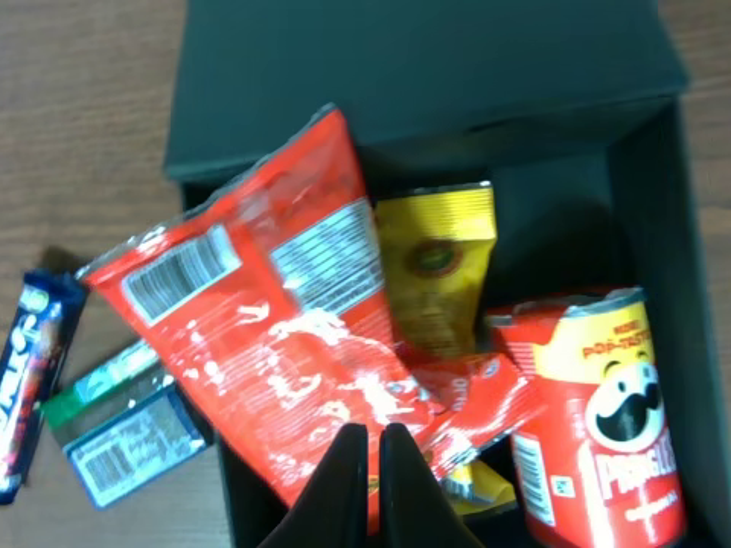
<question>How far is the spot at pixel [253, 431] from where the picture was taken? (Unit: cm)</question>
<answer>Maybe 18.4 cm.</answer>
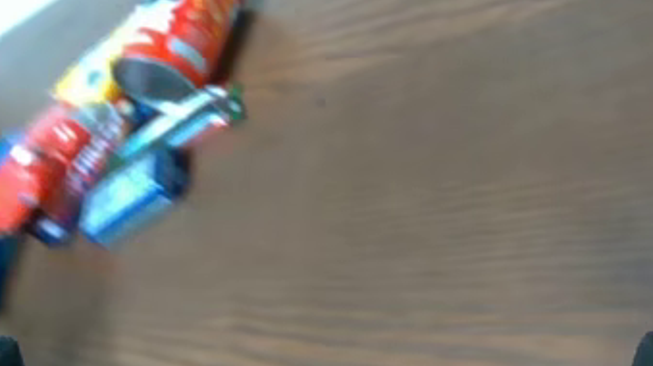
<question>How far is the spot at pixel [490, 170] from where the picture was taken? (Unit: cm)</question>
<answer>Maybe 27.5 cm.</answer>
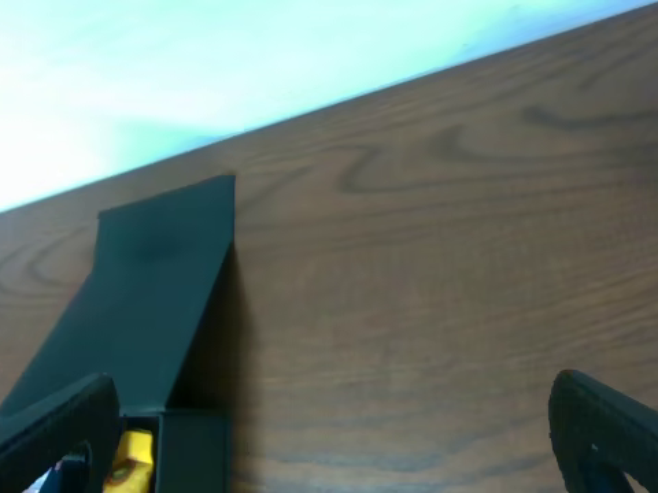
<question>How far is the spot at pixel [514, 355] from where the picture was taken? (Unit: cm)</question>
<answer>Maybe 31.8 cm.</answer>
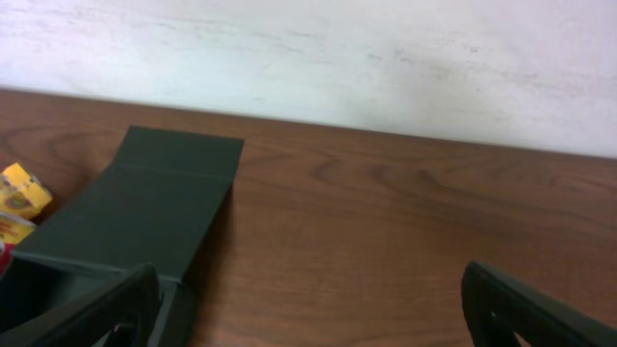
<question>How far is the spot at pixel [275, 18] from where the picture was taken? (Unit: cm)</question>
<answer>Maybe 41.7 cm.</answer>
